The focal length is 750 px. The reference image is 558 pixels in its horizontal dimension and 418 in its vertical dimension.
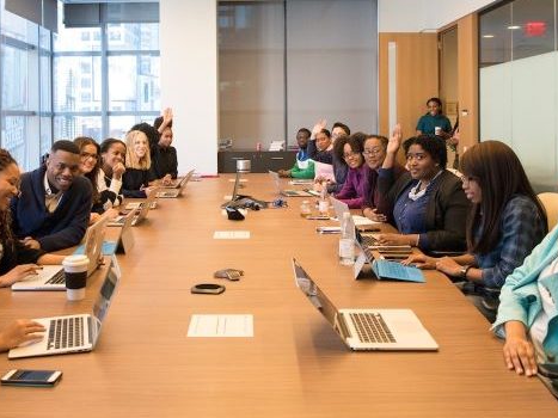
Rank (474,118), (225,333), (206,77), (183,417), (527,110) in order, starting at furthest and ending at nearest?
(206,77)
(474,118)
(527,110)
(225,333)
(183,417)

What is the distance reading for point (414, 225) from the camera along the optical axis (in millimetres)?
4024

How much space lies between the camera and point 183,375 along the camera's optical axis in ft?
5.58

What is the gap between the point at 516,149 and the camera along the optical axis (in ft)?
21.9

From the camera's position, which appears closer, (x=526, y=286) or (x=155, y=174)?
(x=526, y=286)

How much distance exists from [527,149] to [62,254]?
443cm

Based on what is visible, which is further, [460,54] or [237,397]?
[460,54]

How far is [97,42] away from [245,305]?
32.9ft

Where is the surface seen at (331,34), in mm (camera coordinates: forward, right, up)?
(11296, 789, 2638)

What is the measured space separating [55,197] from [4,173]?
89cm

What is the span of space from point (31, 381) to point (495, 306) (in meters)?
1.83

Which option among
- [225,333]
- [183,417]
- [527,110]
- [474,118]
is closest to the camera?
[183,417]

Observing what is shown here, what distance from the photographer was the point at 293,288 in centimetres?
259

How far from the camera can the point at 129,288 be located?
2.61 metres

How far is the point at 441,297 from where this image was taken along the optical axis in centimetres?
247

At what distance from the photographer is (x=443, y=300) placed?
244 cm

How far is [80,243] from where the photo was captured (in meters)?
3.62

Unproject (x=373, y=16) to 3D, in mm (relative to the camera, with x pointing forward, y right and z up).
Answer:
(11284, 1414, 2898)

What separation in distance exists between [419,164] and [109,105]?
855cm

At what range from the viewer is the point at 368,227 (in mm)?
4233

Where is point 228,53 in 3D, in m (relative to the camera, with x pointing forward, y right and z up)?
(11.29, -0.76, 2.36)

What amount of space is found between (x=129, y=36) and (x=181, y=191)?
6129 millimetres

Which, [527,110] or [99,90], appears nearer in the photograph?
[527,110]
